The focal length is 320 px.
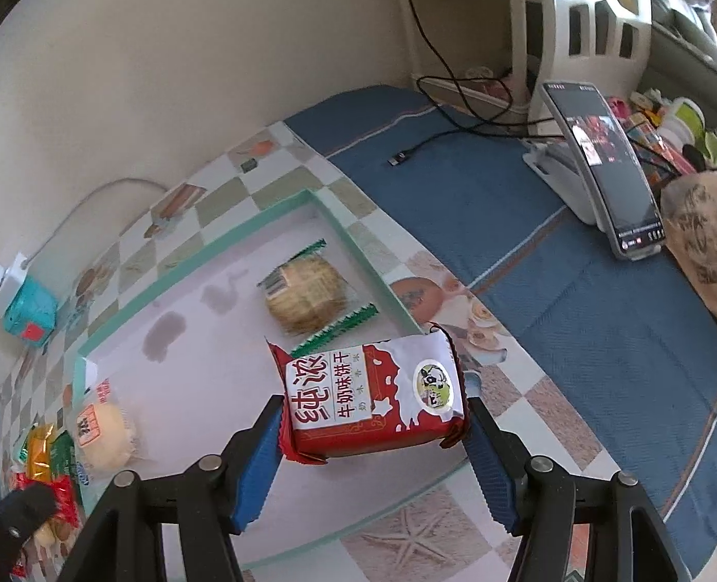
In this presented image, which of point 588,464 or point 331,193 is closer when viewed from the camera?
point 588,464

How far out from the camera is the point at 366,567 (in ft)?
0.400

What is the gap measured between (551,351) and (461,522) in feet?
0.378

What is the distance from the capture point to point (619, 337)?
0.158 meters

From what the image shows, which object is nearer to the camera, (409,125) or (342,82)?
(409,125)

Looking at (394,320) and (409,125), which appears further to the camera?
(409,125)

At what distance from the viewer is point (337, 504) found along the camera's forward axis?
0.145m

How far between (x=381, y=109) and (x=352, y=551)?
1.531ft

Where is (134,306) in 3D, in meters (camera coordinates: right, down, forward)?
(-0.209, 0.010, 0.240)

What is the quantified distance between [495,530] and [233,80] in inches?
21.42

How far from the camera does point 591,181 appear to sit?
0.605ft

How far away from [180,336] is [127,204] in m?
0.293

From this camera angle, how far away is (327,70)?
40.8cm

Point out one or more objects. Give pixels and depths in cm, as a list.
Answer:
- red-and-white milk biscuit pack (374, 402): 10.0 cm
- stand (562, 179): 24.1 cm

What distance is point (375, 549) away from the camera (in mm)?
128

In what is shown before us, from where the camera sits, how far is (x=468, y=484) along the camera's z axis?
13.8 cm

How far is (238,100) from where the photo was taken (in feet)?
1.231

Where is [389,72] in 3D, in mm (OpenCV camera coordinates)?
(49, -383, 453)
